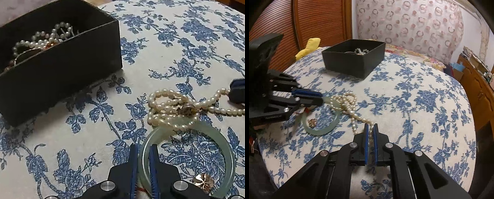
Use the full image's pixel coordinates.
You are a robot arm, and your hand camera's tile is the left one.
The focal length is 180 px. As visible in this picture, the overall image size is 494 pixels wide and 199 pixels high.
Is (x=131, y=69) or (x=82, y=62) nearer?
(x=82, y=62)

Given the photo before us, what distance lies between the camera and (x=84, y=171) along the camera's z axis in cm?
12.5

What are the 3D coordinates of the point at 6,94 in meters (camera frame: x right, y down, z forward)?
(-0.095, -0.004, 0.128)

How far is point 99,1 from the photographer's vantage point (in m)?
1.065

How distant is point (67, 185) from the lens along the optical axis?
0.388 ft

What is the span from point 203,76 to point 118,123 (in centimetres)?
10.2

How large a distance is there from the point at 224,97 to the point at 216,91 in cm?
1.1

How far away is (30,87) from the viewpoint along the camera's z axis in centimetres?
14.0

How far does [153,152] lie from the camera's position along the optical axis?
4.33 inches

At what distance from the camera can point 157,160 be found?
0.101 m

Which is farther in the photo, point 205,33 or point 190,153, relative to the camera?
point 205,33

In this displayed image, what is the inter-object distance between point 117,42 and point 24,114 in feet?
0.355

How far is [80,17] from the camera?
8.78 inches

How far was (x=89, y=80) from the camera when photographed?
17.5 centimetres

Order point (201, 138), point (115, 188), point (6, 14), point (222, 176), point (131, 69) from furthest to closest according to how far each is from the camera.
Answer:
point (6, 14) → point (131, 69) → point (201, 138) → point (222, 176) → point (115, 188)

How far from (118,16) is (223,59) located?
0.586 ft

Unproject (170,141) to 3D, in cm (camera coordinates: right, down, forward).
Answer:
(3.6, 3.2, 13.4)
